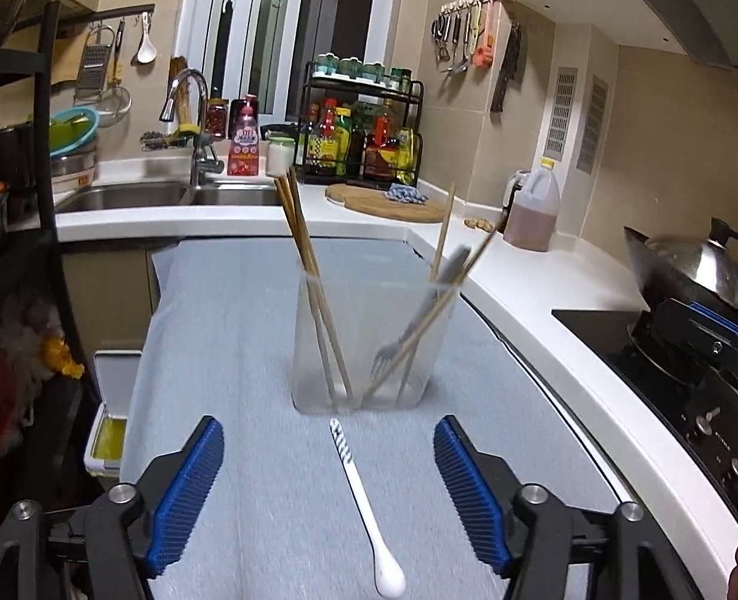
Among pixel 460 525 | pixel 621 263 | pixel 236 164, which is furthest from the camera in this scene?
pixel 236 164

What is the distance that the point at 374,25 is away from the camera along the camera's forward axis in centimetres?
113.4

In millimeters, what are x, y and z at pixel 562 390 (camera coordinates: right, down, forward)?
(258, 113, 426)

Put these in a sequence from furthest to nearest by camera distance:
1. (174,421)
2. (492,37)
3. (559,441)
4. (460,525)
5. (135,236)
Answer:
(492,37)
(135,236)
(559,441)
(174,421)
(460,525)

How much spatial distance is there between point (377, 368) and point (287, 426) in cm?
10.6

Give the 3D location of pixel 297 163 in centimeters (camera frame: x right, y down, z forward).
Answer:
(-23.8, -47.5, 119.0)

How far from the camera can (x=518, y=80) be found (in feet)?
2.795

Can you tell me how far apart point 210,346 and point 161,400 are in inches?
4.15

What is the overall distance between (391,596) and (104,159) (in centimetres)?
141.6

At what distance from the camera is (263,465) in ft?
0.949

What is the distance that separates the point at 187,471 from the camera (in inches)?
3.06

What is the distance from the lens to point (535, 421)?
0.402 meters

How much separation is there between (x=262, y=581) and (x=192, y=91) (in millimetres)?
1377

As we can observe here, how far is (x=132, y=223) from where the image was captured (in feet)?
2.084

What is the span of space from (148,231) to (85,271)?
0.190 metres

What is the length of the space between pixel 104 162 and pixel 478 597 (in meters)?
1.468

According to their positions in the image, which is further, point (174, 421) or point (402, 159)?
point (402, 159)

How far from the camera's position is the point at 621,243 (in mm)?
865

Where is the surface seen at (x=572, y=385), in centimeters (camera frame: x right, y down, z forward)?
(26.4, 10.3, 41.1)

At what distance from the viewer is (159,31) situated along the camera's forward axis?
841 mm

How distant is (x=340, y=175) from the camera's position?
1185 mm

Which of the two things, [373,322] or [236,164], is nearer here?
[373,322]
